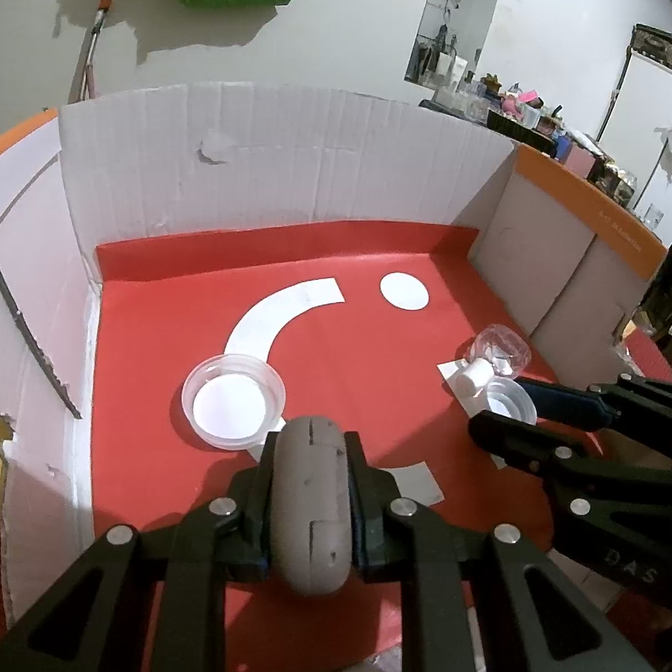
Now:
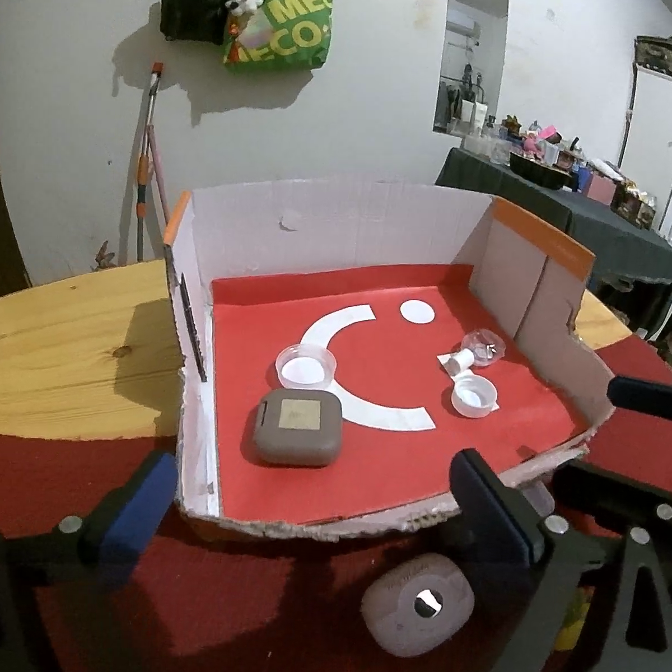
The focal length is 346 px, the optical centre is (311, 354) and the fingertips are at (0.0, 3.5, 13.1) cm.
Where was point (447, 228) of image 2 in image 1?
[446, 175]
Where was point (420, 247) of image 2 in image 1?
[410, 198]
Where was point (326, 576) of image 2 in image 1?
out of view
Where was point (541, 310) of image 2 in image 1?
[577, 307]
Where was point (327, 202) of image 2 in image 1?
[279, 119]
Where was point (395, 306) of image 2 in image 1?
[372, 281]
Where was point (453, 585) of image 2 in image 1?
out of view
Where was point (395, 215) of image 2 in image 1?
[377, 149]
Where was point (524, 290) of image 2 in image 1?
[553, 276]
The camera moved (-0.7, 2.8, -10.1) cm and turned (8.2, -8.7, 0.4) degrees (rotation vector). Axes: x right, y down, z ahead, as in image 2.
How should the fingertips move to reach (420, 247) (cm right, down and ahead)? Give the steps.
Same point in image 1: (410, 198)
Lens distortion: large, but it mostly cancels out here
Without the rotation = (410, 198) rotated by (-8.2, 8.7, -0.4) degrees = (462, 247)
Shift in x = 462 - 420 = 42 px
Pixels from centre = 462 - 311 = 151 px
Depth = (focal length · move right - pixels from centre · move ahead) / shift = (346 · (-0.7) - 151 · (-10.1)) / 42 = (-242.2 - (-1525.1)) / 42 = 1282.9 / 42 = 30.5 cm
Right of the camera ≈ 10.4 cm
Down from the camera ≈ -10.1 cm
Offset = (right, down, depth) - fingertips = (10.4, -10.1, 30.5) - (0.0, 3.5, 13.1) = (10.4, -13.6, 17.4) cm
Between the fingers? no
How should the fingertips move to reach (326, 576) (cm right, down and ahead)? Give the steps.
Same point in image 1: out of view, so can't triangulate
Depth ≈ 14.5 cm
Right of the camera ≈ 0.8 cm
Down from the camera ≈ 11.0 cm
Offset = (right, down, depth) - fingertips = (0.8, 11.0, 14.5) - (0.0, 3.5, 13.1) = (0.8, 7.5, 1.4) cm
Between the fingers? no
